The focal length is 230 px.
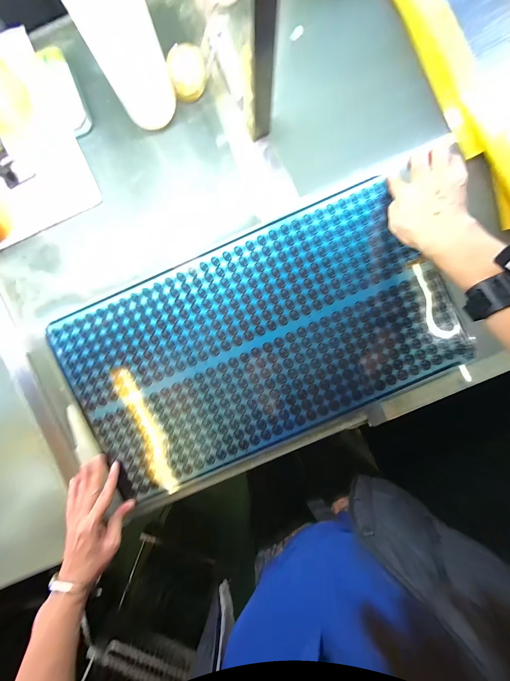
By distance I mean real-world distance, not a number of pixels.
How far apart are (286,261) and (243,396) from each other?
0.228 m

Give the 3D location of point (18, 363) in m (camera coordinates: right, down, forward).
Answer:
(-0.392, 0.038, 0.376)

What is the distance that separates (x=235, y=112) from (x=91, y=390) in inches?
19.90

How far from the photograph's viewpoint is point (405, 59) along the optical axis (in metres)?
0.387

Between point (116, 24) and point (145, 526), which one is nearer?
point (116, 24)

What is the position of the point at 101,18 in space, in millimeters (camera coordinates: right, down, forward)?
(-168, -353, 248)

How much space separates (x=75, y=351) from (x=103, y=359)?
0.157 ft

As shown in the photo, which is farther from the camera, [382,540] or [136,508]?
[136,508]

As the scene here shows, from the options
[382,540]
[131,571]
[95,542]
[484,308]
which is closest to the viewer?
[382,540]

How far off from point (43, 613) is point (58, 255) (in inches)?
19.72

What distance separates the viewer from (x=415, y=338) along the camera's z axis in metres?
0.369

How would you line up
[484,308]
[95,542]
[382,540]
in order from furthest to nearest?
[95,542] → [484,308] → [382,540]

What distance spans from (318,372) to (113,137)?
49.8 cm

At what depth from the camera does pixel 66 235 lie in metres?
0.375

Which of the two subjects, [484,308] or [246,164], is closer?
[484,308]

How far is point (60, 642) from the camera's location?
0.272 m

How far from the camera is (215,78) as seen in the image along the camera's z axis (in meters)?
0.359

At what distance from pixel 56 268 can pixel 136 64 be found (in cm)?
30.5

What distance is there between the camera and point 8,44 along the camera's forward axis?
0.331 meters

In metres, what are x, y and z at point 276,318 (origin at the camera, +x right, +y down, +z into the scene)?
(0.035, -0.035, 0.365)

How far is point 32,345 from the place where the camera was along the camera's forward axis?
37.9cm

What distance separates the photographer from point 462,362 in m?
0.368

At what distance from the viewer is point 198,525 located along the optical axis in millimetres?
1223
